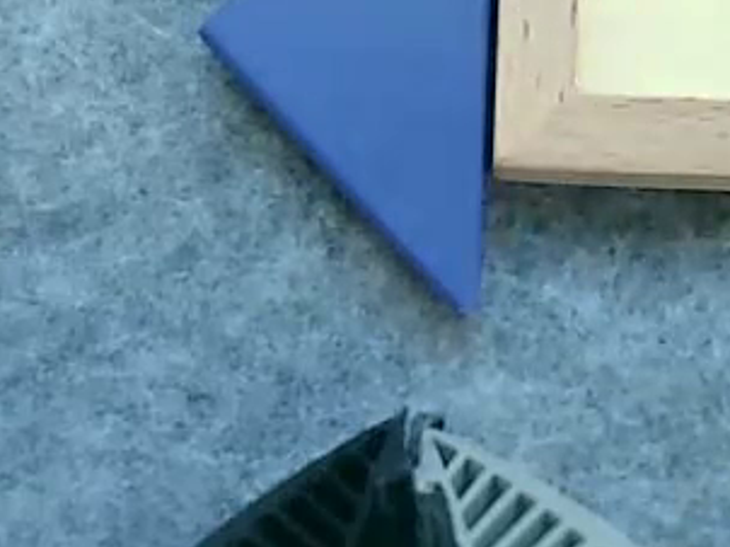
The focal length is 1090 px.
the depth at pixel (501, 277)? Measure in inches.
5.3 in.
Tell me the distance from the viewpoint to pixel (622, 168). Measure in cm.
12.5 cm.
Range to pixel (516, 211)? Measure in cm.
13.5 cm.
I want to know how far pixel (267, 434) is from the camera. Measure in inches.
5.3 in.
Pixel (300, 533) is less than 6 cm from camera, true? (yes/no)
No.
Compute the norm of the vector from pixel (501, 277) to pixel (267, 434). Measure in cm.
3.5 cm.
